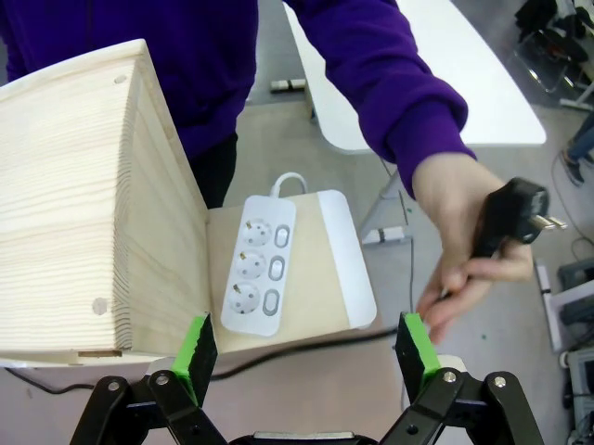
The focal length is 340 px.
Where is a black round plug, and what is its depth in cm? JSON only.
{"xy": [513, 216], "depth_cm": 19.1}
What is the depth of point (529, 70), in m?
2.099
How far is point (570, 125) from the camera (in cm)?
191.2
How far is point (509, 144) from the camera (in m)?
0.639
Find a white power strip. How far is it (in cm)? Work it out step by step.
Location: (260, 263)
Endpoints: (231, 261), (286, 269)
Size in pixels = √((286 - 231)² + (269 - 261)²) = 56 px
Real size ≈ 6.8 cm
Distance = focal length · real size / size in pixels = 340 · 6.8 / 56 = 41.3 cm
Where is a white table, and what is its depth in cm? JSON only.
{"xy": [475, 85], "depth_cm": 69.8}
